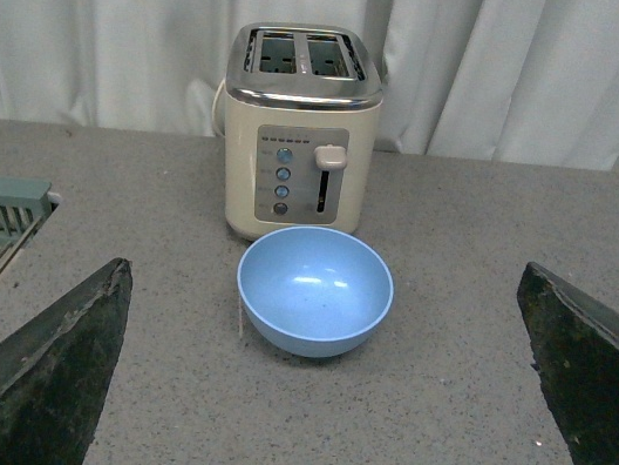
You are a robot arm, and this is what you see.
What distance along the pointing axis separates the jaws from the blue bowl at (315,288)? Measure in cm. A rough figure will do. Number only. 27
